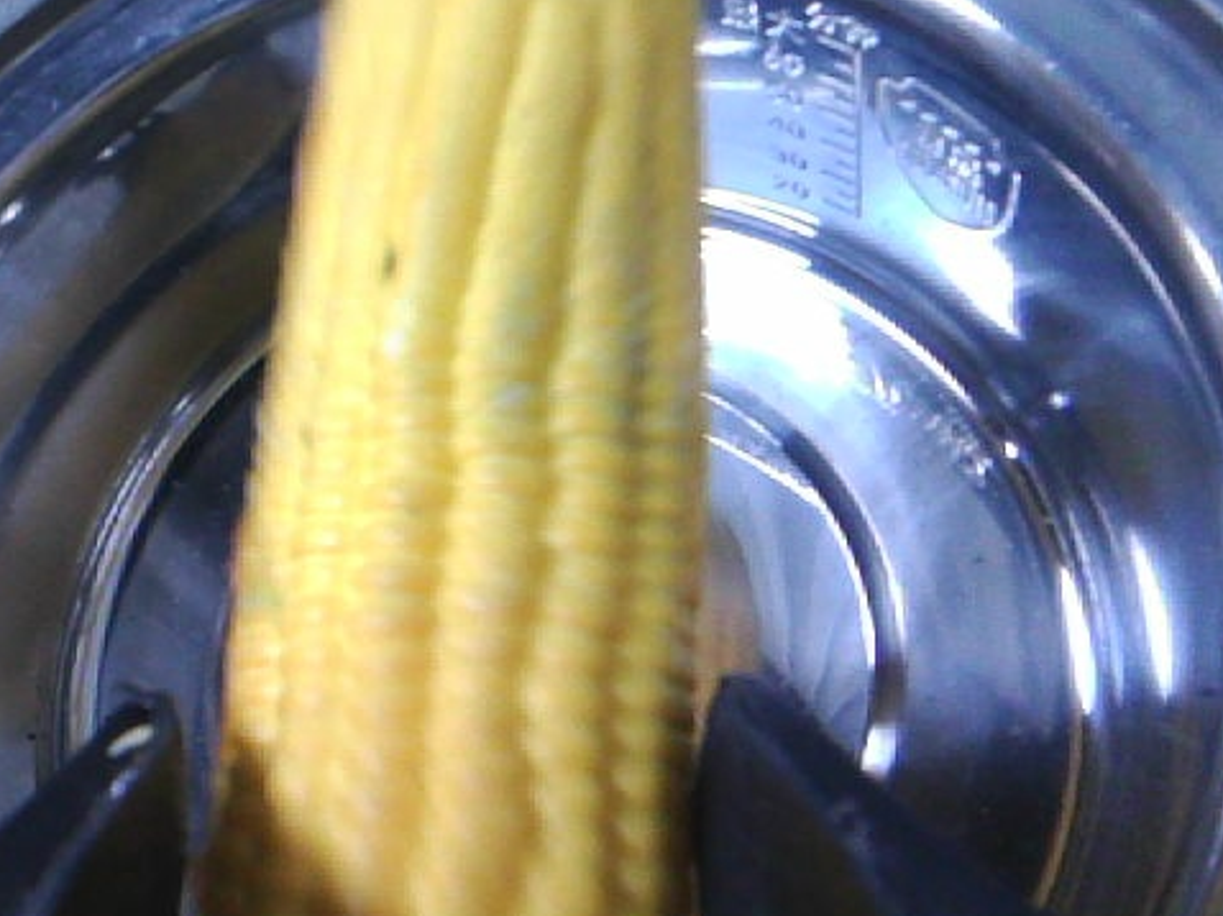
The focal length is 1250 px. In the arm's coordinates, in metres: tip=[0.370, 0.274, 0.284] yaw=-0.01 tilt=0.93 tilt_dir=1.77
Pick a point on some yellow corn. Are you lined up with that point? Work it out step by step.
Yellow corn: at (489, 438)
Where the gripper would land if lowered vertically: (441, 776)
Gap right in the picture ≈ 0.012 m
Gap up in the picture ≈ 0.022 m
Picture right, in the arm's axes = (cos(yaw), sin(yaw)) = (cos(-0.01), sin(-0.01)) = (1.000, -0.010)
Picture up, in the arm's axes = (-sin(yaw), cos(yaw)) = (0.010, 1.000)
Move = gap right × picture right + gap up × picture up = 0.012 × (1.000, -0.010) + 0.022 × (0.010, 1.000) = (0.012, 0.022) m
Goal = tip + move = (0.370, 0.274) + (0.012, 0.022) = (0.382, 0.296) m
Length of the move = √(0.012² + 0.022²) = 0.025 m
Lined up (within 0.02 m)? 0.025 ≥ 0.02, so no
